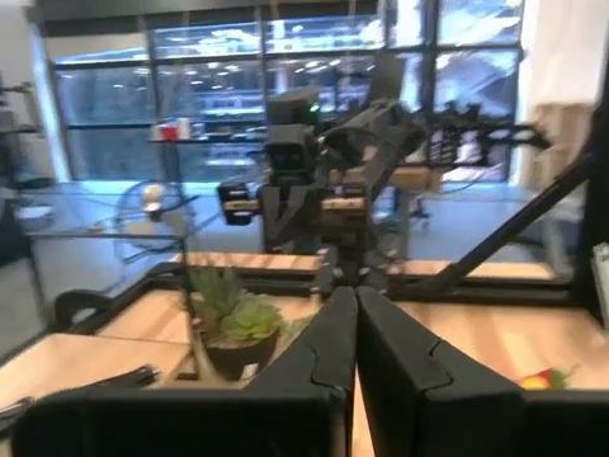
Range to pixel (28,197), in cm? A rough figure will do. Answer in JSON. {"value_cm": 421}
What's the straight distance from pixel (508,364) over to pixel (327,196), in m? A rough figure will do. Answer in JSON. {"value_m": 0.31}
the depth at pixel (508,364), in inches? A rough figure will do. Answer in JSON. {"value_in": 19}
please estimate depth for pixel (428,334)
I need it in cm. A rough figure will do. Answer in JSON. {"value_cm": 7}
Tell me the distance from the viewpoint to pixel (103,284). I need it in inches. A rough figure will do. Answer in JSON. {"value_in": 110}
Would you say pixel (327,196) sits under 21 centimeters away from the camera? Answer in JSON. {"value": false}
